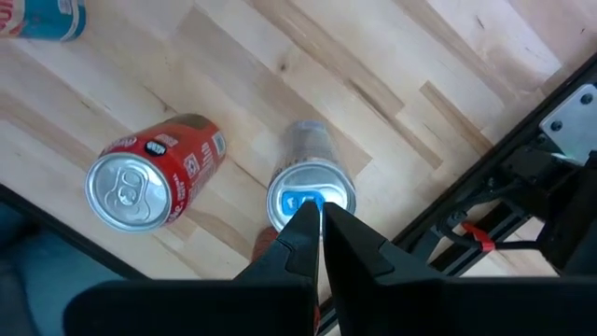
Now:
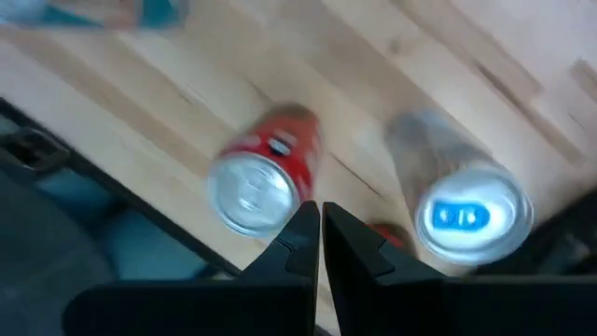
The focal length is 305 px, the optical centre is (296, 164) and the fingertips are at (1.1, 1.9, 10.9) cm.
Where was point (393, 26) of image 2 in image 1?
[279, 47]
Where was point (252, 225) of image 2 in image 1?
[129, 220]
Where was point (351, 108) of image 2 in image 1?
[249, 119]
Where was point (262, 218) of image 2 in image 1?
[139, 214]
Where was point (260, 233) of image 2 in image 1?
[138, 228]
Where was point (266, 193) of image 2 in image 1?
[142, 190]
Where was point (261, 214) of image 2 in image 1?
[138, 209]
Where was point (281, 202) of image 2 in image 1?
[159, 198]
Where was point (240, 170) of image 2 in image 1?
[117, 168]
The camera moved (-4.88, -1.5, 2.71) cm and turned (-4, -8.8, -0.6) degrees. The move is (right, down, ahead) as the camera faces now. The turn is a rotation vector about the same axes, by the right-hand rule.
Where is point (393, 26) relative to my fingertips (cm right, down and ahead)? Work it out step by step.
Match in image 1: (279, 47)
Lens distortion: small
Without the rotation = (279, 47) rotated by (4, 8.8, 0.6) degrees = (328, 21)
Parallax in x = 328 − 393 = -65 px
Pixels from centre = 328 − 296 = 32 px
Depth = (focal length × move right − pixels from centre × move ahead) / parallax = (305 × (-4.88) − 32 × 2.71) / (-65) = (-1488.4 − 86.72) / (-65) = -1575.12 / (-65) = 24.2 cm
Right of the camera = (x − centre x) × depth / focal length = (393 − 296) × 24.2 / 305 = 7.7 cm
Down from the camera = (y − centre y) × depth / focal length = (26 − 164) × 24.2 / 305 = -10.9 cm
Offset = (right, down, depth) − fingertips = (7.7, -10.9, 24.2) − (1.1, 1.9, 10.9) = (6.6, -12.8, 13.3) cm
Would the fingertips close on that exact spot? no
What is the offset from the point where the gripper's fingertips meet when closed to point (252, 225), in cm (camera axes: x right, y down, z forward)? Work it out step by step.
Match in image 1: (129, 220)
Lens distortion: small
Without the rotation = (129, 220) rotated by (4, 8.8, 0.6) degrees = (186, 194)
Parallax in x = 186 − 252 = -66 px
Pixels from centre = 186 − 296 = -110 px
Depth = (focal length × move right − pixels from centre × move ahead) / parallax = (305 × (-4.88) − (-110) × 2.71) / (-66) = (-1488.4 − (-298.1)) / (-66) = -1190.3 / (-66) = 18.0 cm
Right of the camera = (x − centre x) × depth / focal length = (252 − 296) × 18.0 / 305 = -2.6 cm
Down from the camera = (y − centre y) × depth / focal length = (225 − 164) × 18.0 / 305 = 3.6 cm
Offset = (right, down, depth) − fingertips = (-2.6, 3.6, 18.0) − (1.1, 1.9, 10.9) = (-3.7, 1.7, 7.1) cm
Would the fingertips close on that exact spot? no
